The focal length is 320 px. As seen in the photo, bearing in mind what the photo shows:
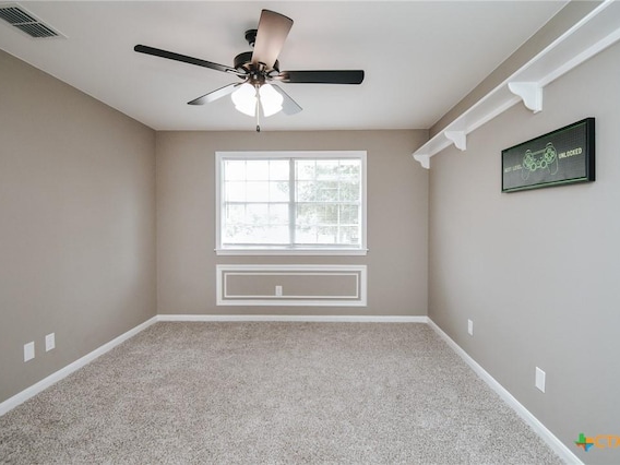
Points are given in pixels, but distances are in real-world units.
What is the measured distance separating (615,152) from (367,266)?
9.78 feet

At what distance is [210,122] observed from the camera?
13.0ft

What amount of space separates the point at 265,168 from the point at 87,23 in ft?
8.28

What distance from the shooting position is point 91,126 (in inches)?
124

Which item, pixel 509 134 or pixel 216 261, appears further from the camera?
pixel 216 261

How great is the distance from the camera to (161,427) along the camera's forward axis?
6.87 feet

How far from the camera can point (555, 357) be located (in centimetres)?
185

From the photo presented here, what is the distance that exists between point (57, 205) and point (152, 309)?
1933 millimetres

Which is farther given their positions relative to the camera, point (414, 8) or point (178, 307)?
point (178, 307)

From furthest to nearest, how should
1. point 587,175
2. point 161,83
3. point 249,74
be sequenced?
point 161,83 > point 249,74 > point 587,175

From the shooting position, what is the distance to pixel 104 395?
2.49 m

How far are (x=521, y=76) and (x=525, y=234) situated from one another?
3.21 ft

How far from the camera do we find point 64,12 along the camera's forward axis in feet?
6.24

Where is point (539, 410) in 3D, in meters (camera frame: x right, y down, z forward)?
(1.42, 1.10, 1.97)

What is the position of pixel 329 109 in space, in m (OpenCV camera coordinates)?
(0.21, -1.30, 3.44)

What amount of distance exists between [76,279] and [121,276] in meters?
0.66

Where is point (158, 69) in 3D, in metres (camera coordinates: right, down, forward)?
(-1.18, -1.28, 2.58)

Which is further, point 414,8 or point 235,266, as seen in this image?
point 235,266

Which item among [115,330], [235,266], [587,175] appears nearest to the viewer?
[587,175]

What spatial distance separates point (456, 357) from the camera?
10.2 ft

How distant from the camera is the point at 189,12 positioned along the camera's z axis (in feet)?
6.15

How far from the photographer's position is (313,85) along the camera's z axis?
9.15 feet

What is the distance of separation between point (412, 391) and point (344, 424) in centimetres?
69
